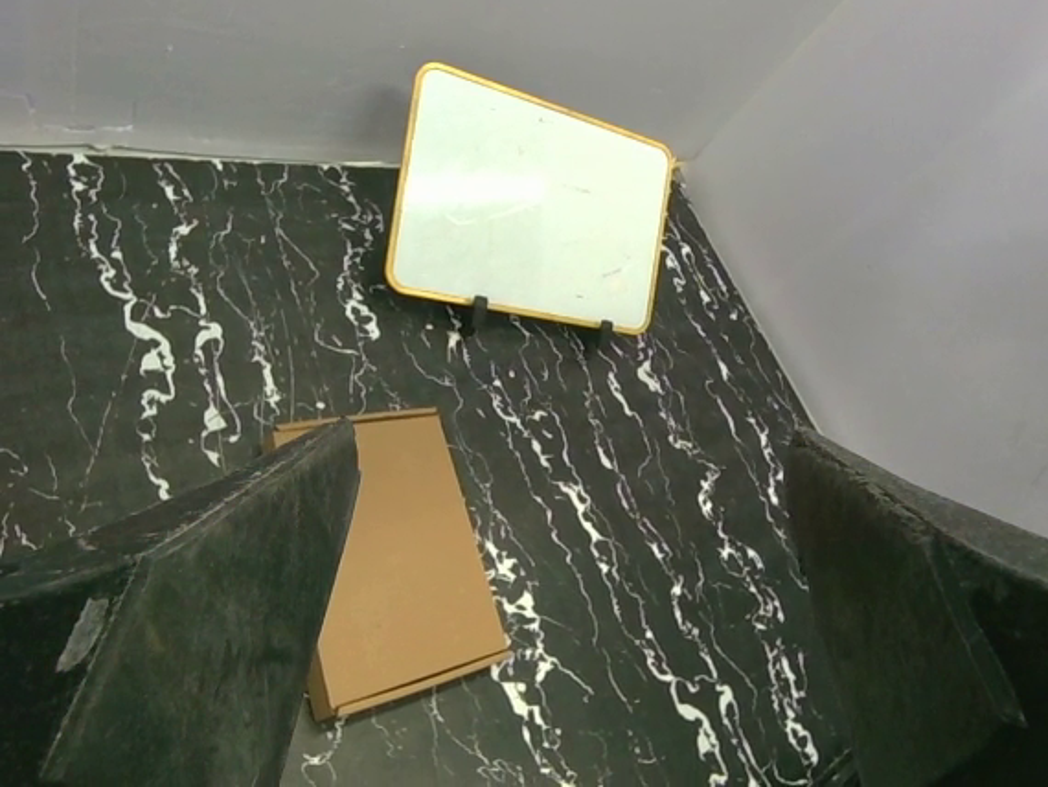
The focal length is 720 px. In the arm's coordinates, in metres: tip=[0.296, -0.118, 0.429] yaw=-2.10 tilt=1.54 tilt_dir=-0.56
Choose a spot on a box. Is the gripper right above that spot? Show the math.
Box: pixel (410, 626)
Going straight down, the gripper lands at: (204, 737)
Error right in the image ≈ 0.106 m
Error up in the image ≈ 0.076 m
Image right, in the arm's axes = (cos(yaw), sin(yaw)) = (cos(-2.10), sin(-2.10)) = (-0.505, -0.863)
Image up, in the arm's axes = (-sin(yaw), cos(yaw)) = (0.863, -0.505)
Move = error right × image right + error up × image up = 0.106 × (-0.505, -0.863) + 0.076 × (0.863, -0.505) = (0.012, -0.130) m
New position = tip + move = (0.296, -0.118) + (0.012, -0.130) = (0.308, -0.248) m
Distance to move = √(0.012² + (-0.130)²) = 0.131 m
Lined up (within 0.02 m)? 0.131 ≥ 0.02, so no
